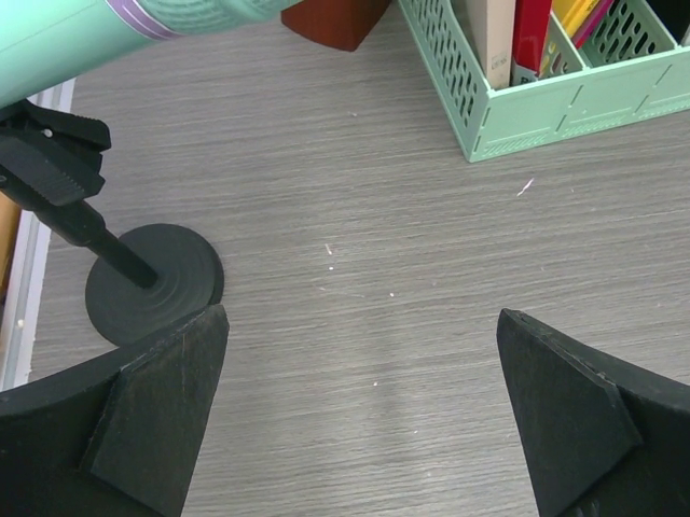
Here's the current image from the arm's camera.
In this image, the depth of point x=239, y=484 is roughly 335 millimetres.
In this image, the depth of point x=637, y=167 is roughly 417 millimetres.
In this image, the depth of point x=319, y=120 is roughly 454 millimetres.
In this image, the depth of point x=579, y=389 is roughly 90 millimetres.
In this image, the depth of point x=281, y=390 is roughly 359 millimetres.
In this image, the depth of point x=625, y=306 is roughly 368 millimetres.
